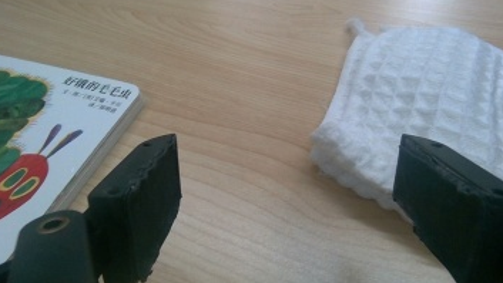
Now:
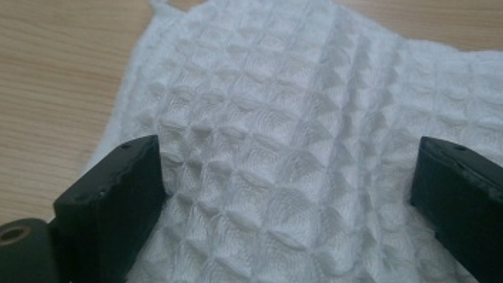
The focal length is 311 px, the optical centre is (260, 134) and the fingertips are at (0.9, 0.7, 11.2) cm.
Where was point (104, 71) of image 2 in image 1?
[324, 63]
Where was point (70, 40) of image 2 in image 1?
[300, 46]
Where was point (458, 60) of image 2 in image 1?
out of view
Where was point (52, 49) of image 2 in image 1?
[290, 49]
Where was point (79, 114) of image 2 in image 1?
[315, 82]
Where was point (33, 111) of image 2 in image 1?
[288, 78]
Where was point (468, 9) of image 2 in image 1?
out of view
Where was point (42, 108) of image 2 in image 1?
[292, 77]
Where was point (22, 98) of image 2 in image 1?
[280, 72]
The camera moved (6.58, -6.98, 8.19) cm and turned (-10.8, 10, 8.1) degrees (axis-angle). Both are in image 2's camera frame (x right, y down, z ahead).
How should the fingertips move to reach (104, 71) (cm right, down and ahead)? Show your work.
Same point in image 1: (324, 63)
Lens distortion: small
Without the rotation = (324, 63) rotated by (10.8, -10, -8.1) degrees = (256, -5)
Shift in x = 256 - 104 = 152 px
Pixels from centre = 256 - 260 = -4 px
Depth = (focal length * move right - pixels from centre * move ahead) / shift = (311 * 6.58 - (-4) * 8.19) / 152 = (2046.38 - (-32.76)) / 152 = 2079.14 / 152 = 13.7 cm
Right of the camera = (x - centre x) * depth / focal length = (104 - 260) * 13.7 / 311 = -6.9 cm
Down from the camera = (y - centre y) * depth / focal length = (71 - 134) * 13.7 / 311 = -2.8 cm
From the fingertips = (right, down, depth) - fingertips = (-6.9, -2.8, 13.7) - (0.9, 0.7, 11.2) = (-7.8, -3.5, 2.5) cm
Is that point where the fingertips would close? no
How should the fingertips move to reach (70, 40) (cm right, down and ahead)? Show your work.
Same point in image 1: (300, 46)
Lens distortion: small
Without the rotation = (300, 46) rotated by (10.8, -10, -8.1) degrees = (228, -22)
Shift in x = 228 - 70 = 158 px
Pixels from centre = 228 - 260 = -32 px
Depth = (focal length * move right - pixels from centre * move ahead) / shift = (311 * 6.58 - (-32) * 8.19) / 158 = (2046.38 - (-262.08)) / 158 = 2308.46 / 158 = 14.6 cm
Right of the camera = (x - centre x) * depth / focal length = (70 - 260) * 14.6 / 311 = -8.9 cm
Down from the camera = (y - centre y) * depth / focal length = (40 - 134) * 14.6 / 311 = -4.4 cm
From the fingertips = (right, down, depth) - fingertips = (-8.9, -4.4, 14.6) - (0.9, 0.7, 11.2) = (-9.8, -5.1, 3.4) cm
Is that point where the fingertips would close? no
